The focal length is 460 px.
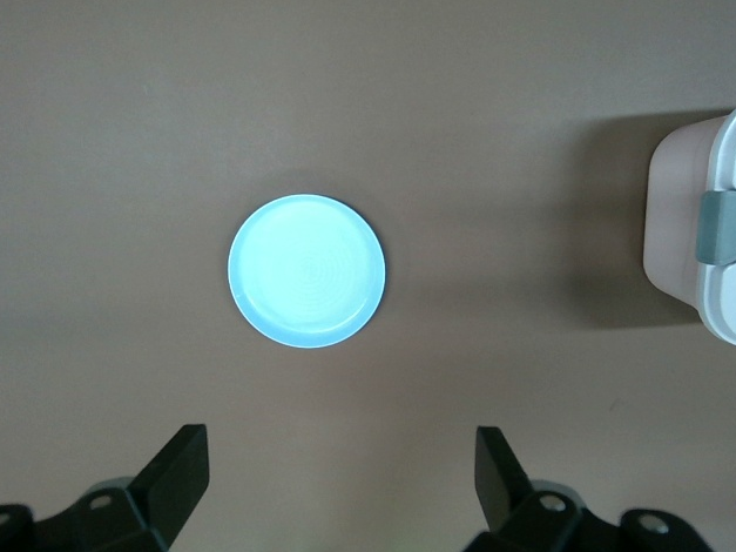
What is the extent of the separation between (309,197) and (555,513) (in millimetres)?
463

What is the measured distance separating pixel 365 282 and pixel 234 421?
0.845ft

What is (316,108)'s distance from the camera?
0.52 metres

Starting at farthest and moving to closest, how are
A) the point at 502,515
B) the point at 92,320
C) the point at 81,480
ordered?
the point at 81,480
the point at 92,320
the point at 502,515

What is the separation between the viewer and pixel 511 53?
0.50 meters

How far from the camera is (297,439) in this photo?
60.6 cm

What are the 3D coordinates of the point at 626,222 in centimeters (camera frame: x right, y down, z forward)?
(31.2, -6.4, 54.4)

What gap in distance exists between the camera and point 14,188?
0.53 meters

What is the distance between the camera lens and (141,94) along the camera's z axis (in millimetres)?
512

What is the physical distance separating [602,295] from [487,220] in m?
0.18

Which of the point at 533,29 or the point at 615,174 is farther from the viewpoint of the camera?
the point at 615,174

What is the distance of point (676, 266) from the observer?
47.0 centimetres

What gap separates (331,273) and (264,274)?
0.08 meters

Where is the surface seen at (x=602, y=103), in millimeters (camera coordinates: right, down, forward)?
(268, -196, 515)

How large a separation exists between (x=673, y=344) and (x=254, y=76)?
610 mm

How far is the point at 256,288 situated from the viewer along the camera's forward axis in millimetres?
559

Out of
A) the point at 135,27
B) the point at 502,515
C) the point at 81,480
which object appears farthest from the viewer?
the point at 81,480

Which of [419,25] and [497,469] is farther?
[419,25]

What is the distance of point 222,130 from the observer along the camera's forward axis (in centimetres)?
52.1

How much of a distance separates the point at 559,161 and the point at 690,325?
276 mm

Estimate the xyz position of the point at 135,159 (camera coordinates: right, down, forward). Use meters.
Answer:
(-0.270, -0.136, 0.527)

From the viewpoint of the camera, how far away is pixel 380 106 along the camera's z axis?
0.52m

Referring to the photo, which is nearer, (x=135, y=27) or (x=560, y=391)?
(x=135, y=27)
